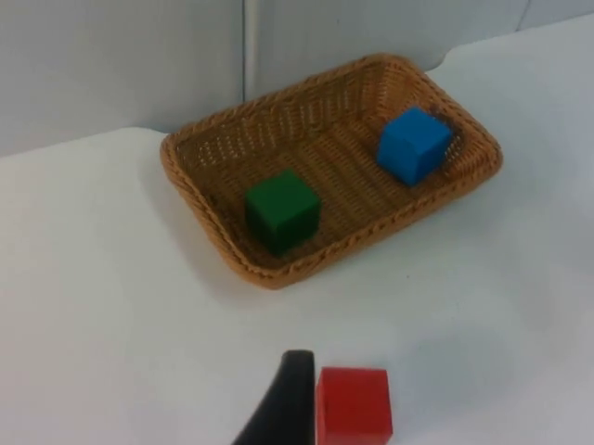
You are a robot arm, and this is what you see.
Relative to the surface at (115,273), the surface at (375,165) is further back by 8.7 centimetres.
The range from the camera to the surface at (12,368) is 45.4 centimetres.
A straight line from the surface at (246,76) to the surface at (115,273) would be 26.3 centimetres long.
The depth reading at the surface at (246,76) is 63.1 centimetres.
